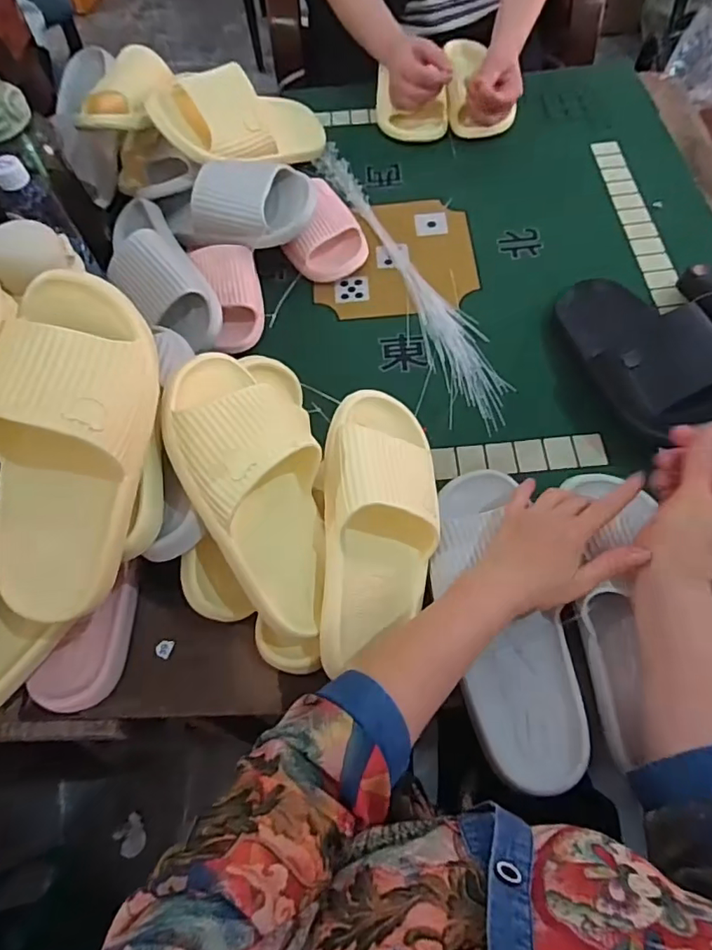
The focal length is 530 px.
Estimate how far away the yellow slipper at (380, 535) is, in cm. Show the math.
Opposite edges: (346, 398), (346, 669)
Physical span across the line of sight ≈ 22.8 cm
Span in the image = 669 − 398 = 271 px
Distance from the camera = focal length × physical span / span in the image = 530 × 22.8 / 271 = 44.6 cm
